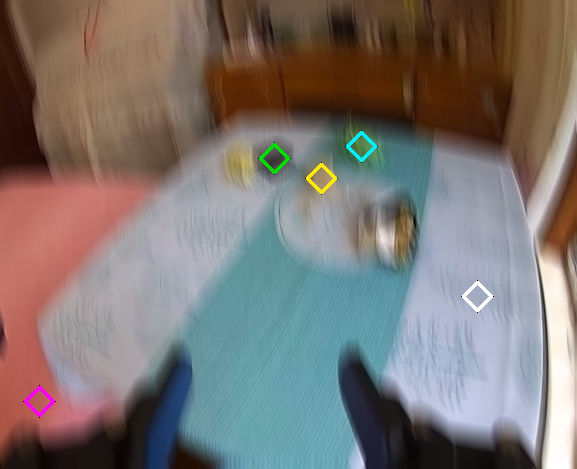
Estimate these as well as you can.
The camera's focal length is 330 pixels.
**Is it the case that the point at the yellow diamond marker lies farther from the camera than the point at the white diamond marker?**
Yes.

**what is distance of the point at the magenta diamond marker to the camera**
Roughly 402 mm.

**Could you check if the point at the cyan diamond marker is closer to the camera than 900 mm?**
Yes.

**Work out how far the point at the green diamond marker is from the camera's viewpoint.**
Roughly 596 mm.

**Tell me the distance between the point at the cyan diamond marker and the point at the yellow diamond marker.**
Roughly 114 mm.

